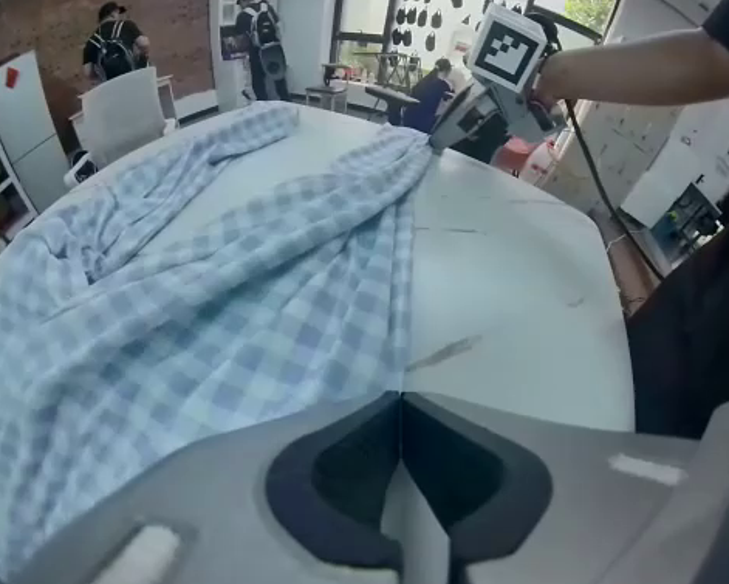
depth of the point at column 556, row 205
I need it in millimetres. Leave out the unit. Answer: 266
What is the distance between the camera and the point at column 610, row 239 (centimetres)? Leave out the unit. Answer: 147.9
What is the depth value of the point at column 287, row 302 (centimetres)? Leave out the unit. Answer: 13.8
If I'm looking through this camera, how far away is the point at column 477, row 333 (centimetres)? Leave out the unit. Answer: 13.8
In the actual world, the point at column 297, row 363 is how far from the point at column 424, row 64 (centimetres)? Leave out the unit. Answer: 372.9
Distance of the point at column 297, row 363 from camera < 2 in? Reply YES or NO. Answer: NO.
